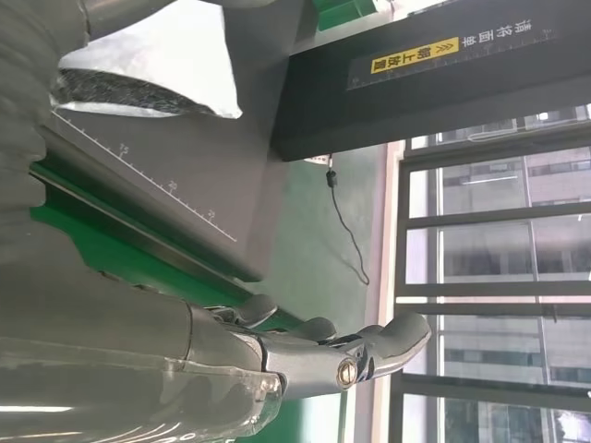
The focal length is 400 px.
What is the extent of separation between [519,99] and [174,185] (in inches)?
12.12

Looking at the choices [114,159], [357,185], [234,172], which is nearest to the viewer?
[114,159]

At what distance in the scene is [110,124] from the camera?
291 millimetres

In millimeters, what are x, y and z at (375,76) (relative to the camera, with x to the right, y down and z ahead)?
(87, -157, 427)

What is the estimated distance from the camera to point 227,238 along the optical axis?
391 mm

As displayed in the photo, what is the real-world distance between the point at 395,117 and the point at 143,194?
244 mm

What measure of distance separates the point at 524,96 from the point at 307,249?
13.65 inches

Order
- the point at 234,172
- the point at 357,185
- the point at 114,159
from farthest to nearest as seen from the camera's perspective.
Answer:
the point at 357,185 → the point at 234,172 → the point at 114,159

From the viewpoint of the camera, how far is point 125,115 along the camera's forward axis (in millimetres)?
302

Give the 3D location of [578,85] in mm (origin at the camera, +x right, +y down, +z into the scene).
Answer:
(236, -114, 318)

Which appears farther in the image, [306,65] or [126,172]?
[306,65]

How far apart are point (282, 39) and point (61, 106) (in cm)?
32.7

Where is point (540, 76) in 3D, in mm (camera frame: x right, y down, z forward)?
(211, -125, 330)

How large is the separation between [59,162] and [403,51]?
0.343 meters

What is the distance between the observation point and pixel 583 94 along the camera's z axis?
1.057ft

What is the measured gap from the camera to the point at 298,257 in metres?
0.564

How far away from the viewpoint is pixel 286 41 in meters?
0.523

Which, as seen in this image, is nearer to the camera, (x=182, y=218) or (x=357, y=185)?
(x=182, y=218)

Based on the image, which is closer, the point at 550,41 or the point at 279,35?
the point at 550,41

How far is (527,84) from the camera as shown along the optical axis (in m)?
0.333

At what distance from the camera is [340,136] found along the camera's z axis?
426 mm

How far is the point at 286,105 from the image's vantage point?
0.479 m

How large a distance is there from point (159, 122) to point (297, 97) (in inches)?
7.75
